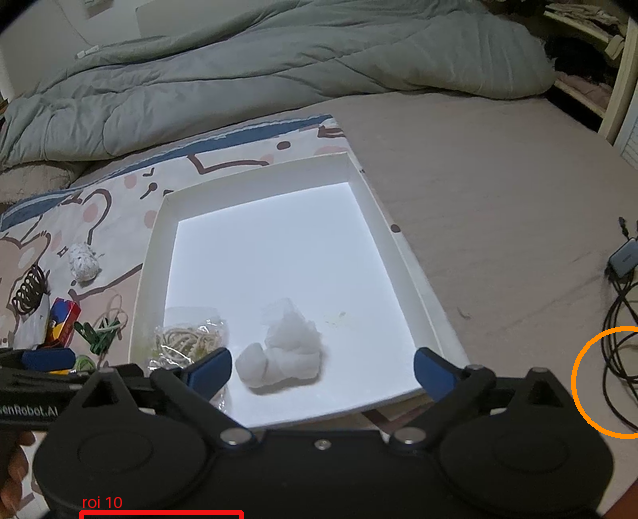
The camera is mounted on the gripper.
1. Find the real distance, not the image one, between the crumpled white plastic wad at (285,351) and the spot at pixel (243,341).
~2.5 inches
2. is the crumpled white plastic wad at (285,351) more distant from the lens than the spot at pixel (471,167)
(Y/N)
N
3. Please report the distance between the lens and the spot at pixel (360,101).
~24.9 inches
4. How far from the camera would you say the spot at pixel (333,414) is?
~8.1 inches
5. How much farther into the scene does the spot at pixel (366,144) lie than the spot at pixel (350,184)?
~4.0 inches
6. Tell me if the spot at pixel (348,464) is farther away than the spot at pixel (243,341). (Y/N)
N
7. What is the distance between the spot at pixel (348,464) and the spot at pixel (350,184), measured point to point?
~15.7 inches
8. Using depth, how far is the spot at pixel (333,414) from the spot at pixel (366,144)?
~18.4 inches
